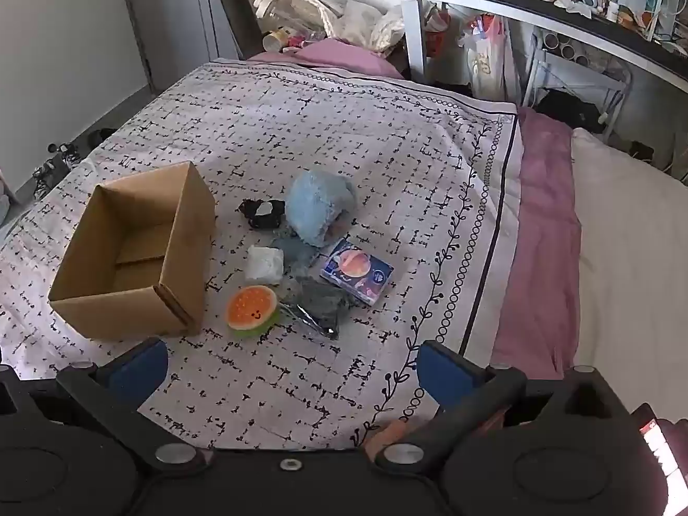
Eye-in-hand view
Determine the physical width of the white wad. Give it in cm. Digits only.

4.1

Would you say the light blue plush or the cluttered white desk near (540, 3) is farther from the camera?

cluttered white desk

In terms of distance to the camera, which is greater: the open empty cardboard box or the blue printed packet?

open empty cardboard box

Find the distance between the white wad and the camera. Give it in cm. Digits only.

42.3

